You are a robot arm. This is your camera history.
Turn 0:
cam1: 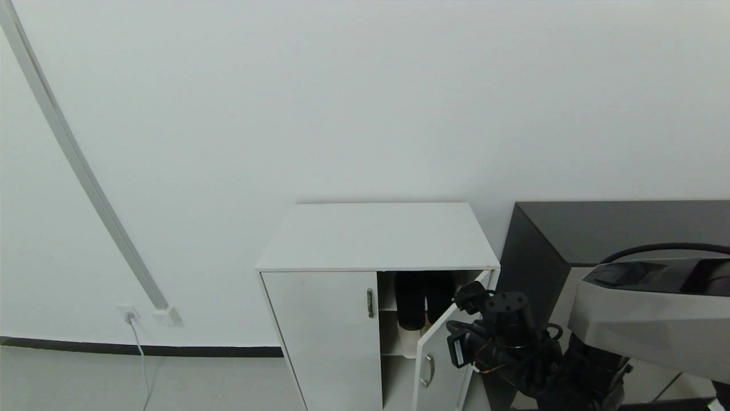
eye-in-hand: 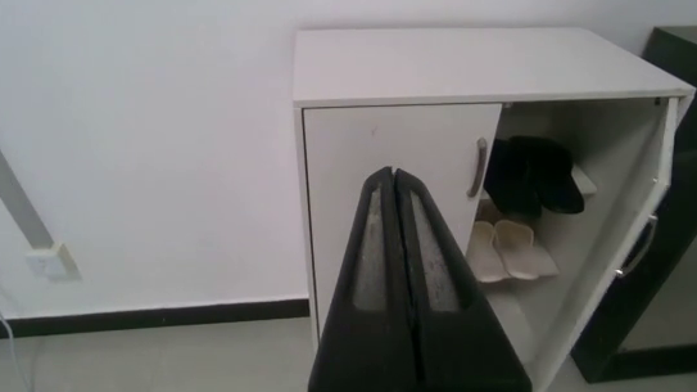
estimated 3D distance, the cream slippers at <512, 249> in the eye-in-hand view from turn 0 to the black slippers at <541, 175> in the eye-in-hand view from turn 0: 8.1 inches.
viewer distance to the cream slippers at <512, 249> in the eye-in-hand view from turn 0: 32.7 inches.
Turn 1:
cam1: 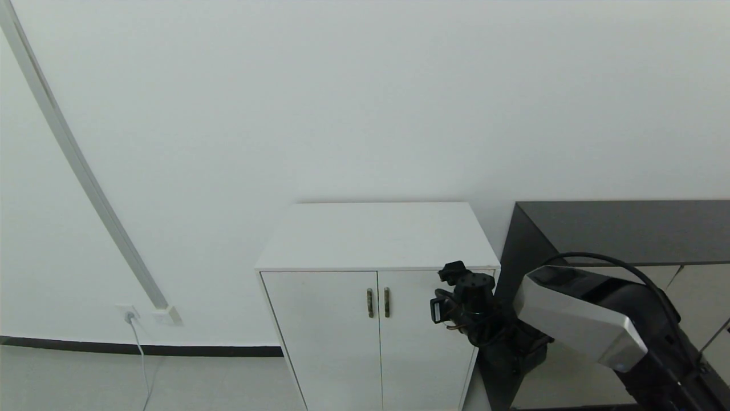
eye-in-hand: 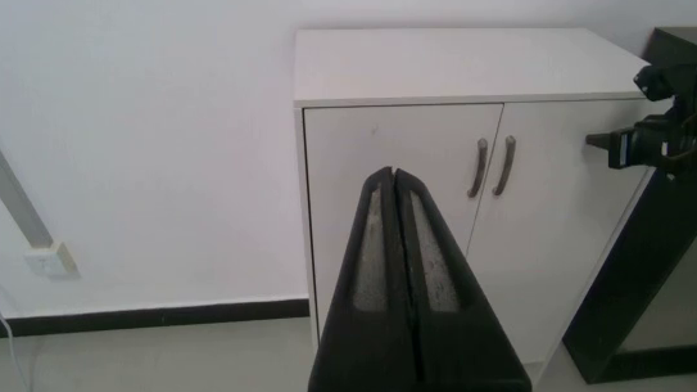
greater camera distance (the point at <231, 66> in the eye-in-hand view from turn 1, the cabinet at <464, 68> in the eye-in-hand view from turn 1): The point at <231, 66> in the eye-in-hand view from turn 1.
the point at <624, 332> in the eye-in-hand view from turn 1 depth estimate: 32.0 inches.
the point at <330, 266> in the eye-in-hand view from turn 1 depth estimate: 23.9 inches.
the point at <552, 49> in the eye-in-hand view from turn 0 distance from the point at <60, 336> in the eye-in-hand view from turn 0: 49.2 inches.
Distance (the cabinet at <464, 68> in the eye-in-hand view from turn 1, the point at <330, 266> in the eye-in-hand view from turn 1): 12.7 inches.
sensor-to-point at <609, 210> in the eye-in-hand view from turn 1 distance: 24.0 inches.
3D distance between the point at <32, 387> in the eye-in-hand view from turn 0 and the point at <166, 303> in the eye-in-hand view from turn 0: 13.2 inches.
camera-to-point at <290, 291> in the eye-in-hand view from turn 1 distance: 41.5 inches.
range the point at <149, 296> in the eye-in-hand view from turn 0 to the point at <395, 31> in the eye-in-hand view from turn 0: 32.4 inches.
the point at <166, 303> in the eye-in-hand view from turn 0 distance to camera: 40.9 inches.
